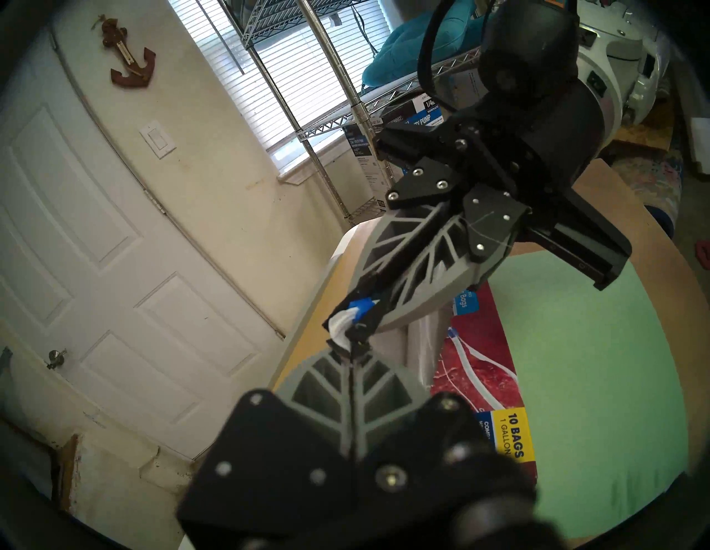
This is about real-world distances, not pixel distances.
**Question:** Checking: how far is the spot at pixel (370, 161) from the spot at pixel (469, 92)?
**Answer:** 739 mm

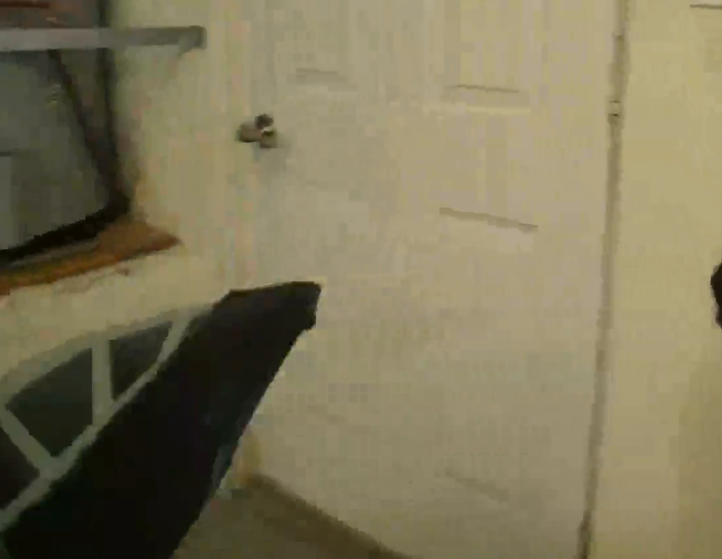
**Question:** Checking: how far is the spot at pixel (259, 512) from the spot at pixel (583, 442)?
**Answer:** 871 mm

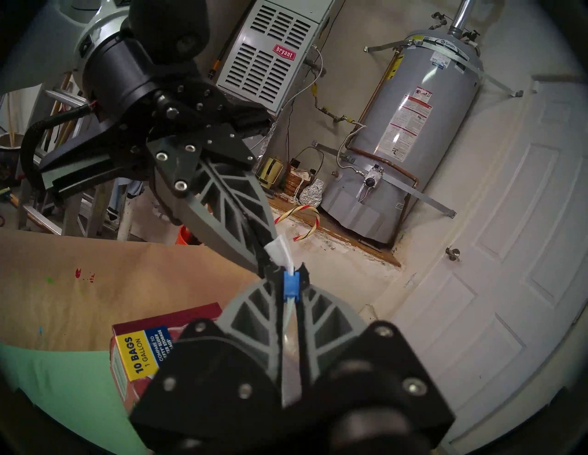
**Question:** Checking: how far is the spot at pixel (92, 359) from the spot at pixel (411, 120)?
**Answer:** 1614 mm

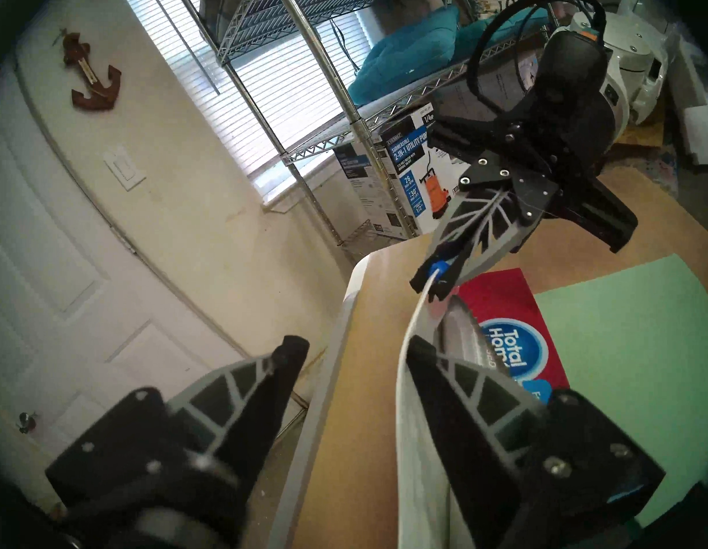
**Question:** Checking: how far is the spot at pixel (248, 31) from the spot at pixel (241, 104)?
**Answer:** 287 mm

